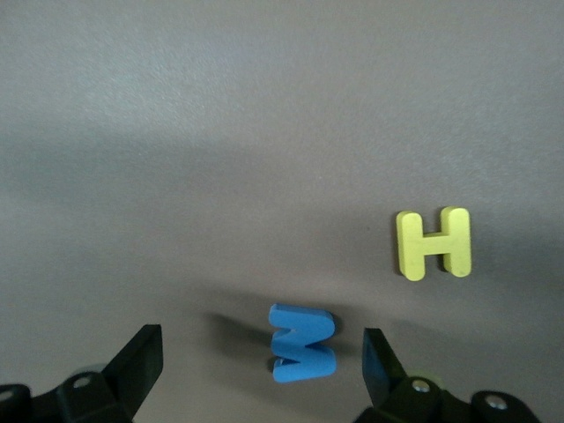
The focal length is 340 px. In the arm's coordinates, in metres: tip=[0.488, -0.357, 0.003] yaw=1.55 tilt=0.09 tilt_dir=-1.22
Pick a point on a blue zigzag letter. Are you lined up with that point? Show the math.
Blue zigzag letter: at (304, 359)
Where the gripper would land: (265, 335)
Offset right in the picture ≈ 0.019 m
Offset up in the picture ≈ -0.009 m
Picture right, in the arm's axes = (cos(yaw), sin(yaw)) = (cos(1.55), sin(1.55)) = (0.021, 1.000)
Picture up, in the arm's axes = (-sin(yaw), cos(yaw)) = (-1.000, 0.021)
Move = offset right · picture right + offset up · picture up = 0.019 · (0.021, 1.000) + (-0.009) · (-1.000, 0.021) = (0.009, 0.019) m
New position = tip + move = (0.488, -0.357) + (0.009, 0.019) = (0.497, -0.338) m
Length of the move = √(0.009² + 0.019²) = 0.021 m
Lined up (within 0.02 m)? 0.021 ≥ 0.02, so no
